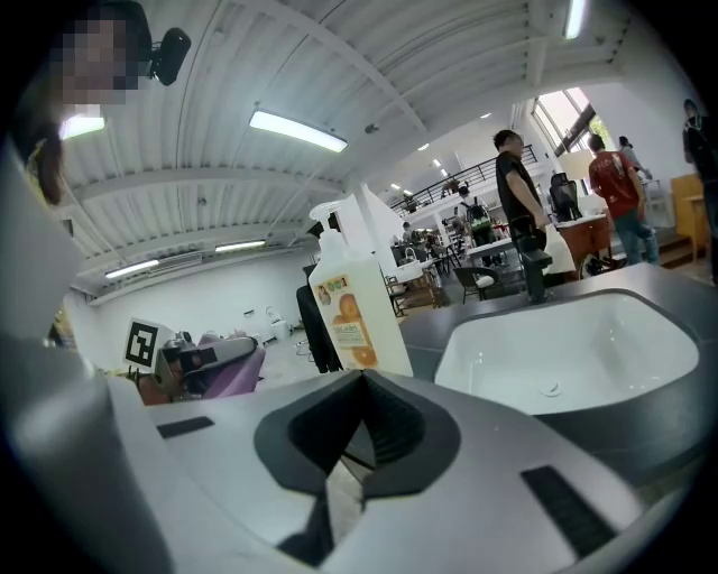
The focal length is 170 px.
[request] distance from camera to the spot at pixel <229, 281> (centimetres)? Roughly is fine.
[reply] 419 centimetres
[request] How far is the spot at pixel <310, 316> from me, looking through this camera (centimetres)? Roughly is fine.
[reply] 109 centimetres
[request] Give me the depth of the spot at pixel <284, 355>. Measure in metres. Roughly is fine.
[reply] 3.17 metres
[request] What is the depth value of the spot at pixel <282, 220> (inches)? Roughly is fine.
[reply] 156 inches
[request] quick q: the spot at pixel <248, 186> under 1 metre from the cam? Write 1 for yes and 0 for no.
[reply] 0
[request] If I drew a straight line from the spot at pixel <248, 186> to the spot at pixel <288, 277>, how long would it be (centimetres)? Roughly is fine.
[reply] 361 centimetres
